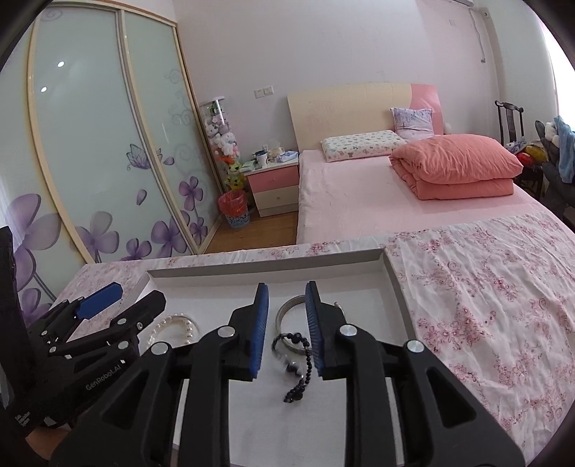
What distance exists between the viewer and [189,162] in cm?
172.1

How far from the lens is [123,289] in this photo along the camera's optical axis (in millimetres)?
312

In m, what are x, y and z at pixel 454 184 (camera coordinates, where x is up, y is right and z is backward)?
(0.222, 0.769, -0.786)

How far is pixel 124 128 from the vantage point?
0.99 metres

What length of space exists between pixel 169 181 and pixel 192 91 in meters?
1.06

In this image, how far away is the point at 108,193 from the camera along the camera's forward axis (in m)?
0.90

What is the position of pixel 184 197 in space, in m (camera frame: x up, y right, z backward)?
(0.282, -0.811, -1.600)

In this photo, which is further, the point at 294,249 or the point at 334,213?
the point at 334,213

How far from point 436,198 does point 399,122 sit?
1.14 m

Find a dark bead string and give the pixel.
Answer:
[308, 363]

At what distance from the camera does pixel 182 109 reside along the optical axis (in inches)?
63.16

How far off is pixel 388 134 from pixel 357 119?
32.8 centimetres

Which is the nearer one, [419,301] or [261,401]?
[261,401]

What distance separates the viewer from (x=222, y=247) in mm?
1768

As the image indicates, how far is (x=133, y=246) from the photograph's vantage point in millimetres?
1062

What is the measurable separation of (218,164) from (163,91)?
36.31 inches

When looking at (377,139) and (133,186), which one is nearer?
(133,186)

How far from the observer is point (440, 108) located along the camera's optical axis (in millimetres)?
1511
